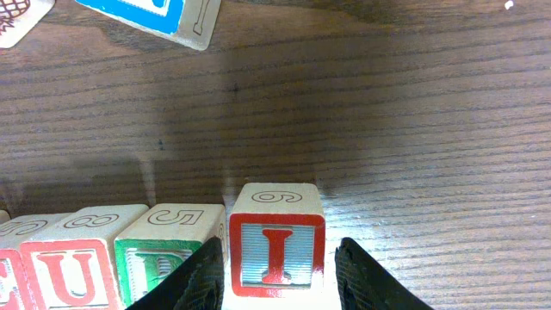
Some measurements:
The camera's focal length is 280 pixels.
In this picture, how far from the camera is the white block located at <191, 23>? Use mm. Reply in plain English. The camera sees the white block located at <191, 23> at a depth of 83 mm.
